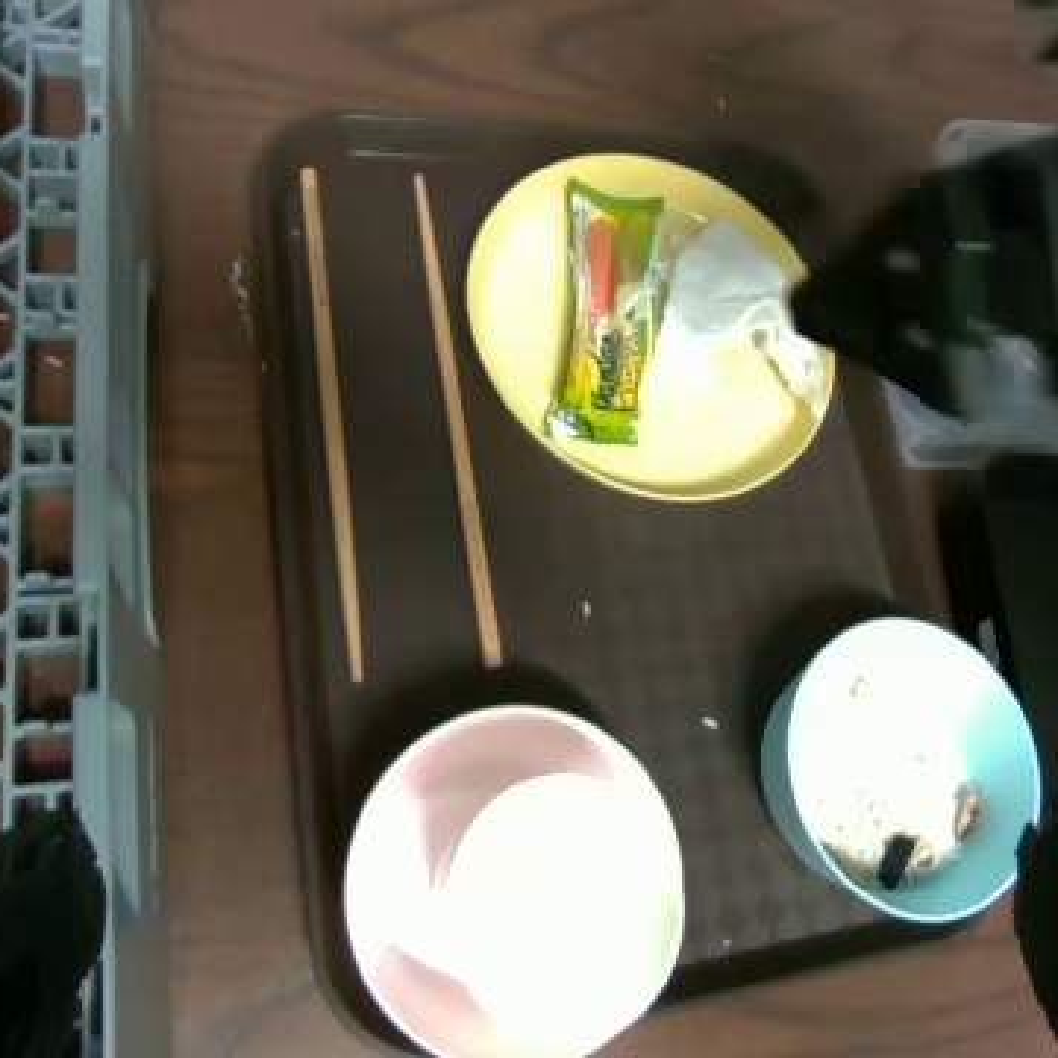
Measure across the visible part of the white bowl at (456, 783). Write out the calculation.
Physical span ≈ 11.9 cm
Edge pixels: (345, 881), (680, 881)
Span in the image = 680 - 345 = 335 px
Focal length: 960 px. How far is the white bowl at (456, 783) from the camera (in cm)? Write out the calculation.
Depth = focal length * physical span / span in the image = 960 * 11.9 / 335 = 34.1 cm
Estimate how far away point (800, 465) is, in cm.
46.8
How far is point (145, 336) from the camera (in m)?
0.395
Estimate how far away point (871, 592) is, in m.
0.456
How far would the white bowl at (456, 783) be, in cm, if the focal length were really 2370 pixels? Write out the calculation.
Depth = focal length * physical span / span in the image = 2370 * 11.9 / 335 = 84.2 cm
